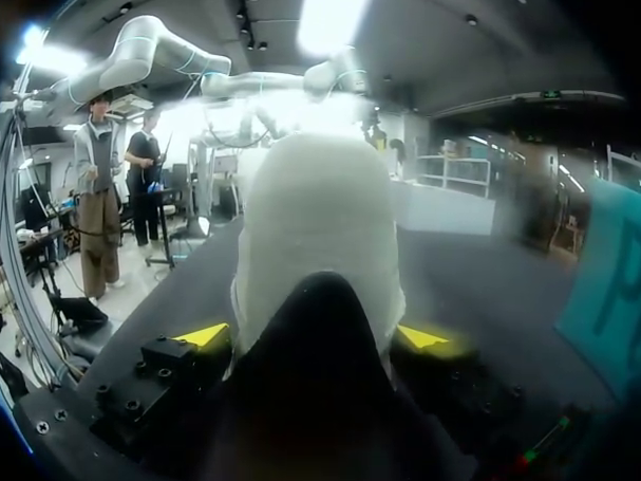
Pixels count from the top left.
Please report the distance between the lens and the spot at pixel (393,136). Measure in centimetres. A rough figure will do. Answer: 451 centimetres.
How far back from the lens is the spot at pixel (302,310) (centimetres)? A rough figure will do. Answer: 7 centimetres.
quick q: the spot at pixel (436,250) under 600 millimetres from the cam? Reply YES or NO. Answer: YES.
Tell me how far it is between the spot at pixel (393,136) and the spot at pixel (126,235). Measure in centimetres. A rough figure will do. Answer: 580 centimetres.
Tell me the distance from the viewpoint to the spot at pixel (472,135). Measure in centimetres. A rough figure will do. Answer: 357 centimetres.
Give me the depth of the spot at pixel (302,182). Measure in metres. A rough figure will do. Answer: 0.07 metres.
